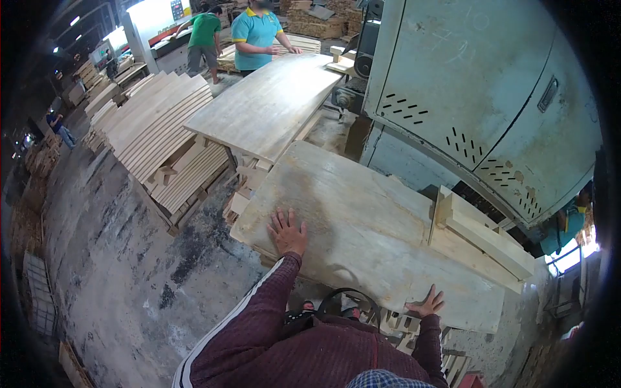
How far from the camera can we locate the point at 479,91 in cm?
37.2

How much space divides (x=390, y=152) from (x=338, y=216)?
16.86 inches

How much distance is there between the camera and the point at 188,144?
123.1 cm

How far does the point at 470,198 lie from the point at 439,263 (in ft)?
1.333

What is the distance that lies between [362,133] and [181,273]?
5.663 ft

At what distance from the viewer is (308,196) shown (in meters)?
0.700

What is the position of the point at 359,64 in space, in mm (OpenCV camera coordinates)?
(268, -635, 786)

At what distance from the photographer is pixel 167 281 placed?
3.981 ft

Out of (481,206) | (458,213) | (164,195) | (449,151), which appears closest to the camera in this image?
(458,213)

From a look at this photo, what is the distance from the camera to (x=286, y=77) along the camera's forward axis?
108.2 cm

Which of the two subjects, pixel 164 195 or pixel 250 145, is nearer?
pixel 250 145

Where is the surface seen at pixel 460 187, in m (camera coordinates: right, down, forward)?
(0.721, -0.041, 0.709)

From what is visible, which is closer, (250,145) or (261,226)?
(261,226)

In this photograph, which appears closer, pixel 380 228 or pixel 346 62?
pixel 380 228

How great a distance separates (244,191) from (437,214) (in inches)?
34.22

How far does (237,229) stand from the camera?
623 millimetres

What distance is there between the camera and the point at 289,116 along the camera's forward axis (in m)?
0.882

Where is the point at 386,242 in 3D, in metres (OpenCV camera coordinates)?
(0.282, 0.159, 0.628)

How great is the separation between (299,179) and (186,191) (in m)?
1.066

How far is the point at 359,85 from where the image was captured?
3.387 ft

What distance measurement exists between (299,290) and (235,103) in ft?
4.046

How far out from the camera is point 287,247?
58.0 centimetres

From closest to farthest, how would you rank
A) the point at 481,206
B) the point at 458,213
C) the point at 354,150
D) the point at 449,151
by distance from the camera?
the point at 458,213 → the point at 449,151 → the point at 481,206 → the point at 354,150
